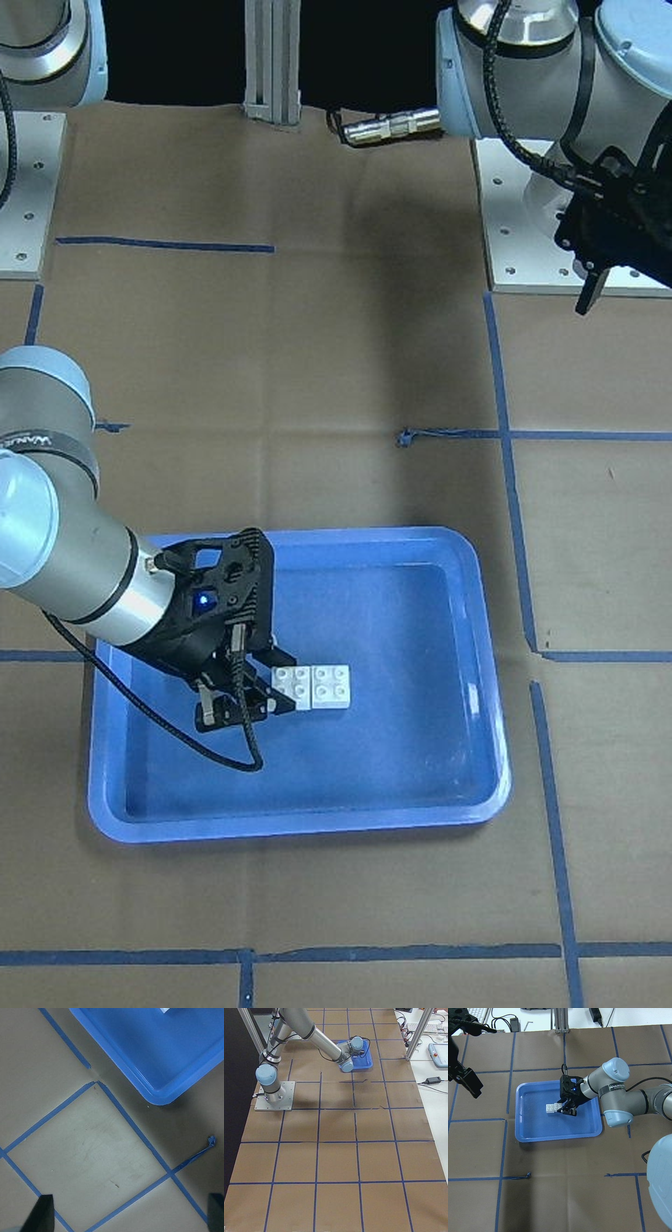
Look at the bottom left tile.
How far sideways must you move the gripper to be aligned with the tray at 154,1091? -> Best guess: 6.6 cm right.
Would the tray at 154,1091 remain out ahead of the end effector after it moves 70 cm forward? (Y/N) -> N
